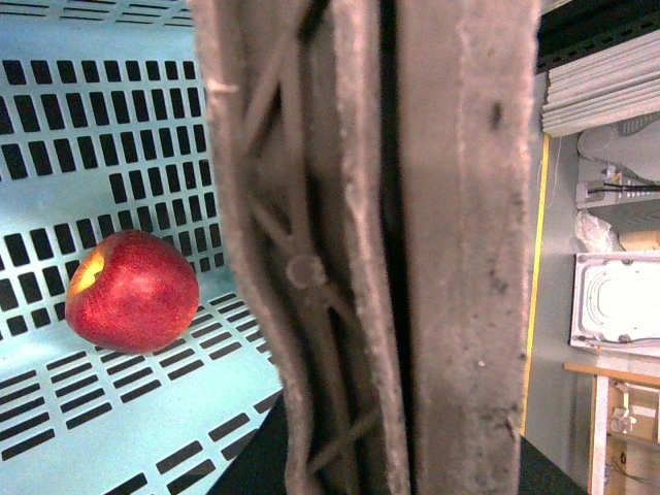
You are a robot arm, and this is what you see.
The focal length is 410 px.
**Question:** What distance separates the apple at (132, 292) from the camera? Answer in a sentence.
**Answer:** As far as I can tell, the apple at (132, 292) is 23.7 cm from the camera.

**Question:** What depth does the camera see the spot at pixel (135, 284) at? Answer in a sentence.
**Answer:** The estimated depth of the spot at pixel (135, 284) from the camera is 23.7 cm.

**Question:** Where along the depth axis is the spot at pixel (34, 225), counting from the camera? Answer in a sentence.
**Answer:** The estimated depth of the spot at pixel (34, 225) from the camera is 24.2 cm.

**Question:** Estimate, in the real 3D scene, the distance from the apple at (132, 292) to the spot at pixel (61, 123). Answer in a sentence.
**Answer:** The 3D distance between the apple at (132, 292) and the spot at pixel (61, 123) comes to 10.7 cm.

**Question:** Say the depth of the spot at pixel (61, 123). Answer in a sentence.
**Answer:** The spot at pixel (61, 123) appears at a camera distance of 23.7 cm.

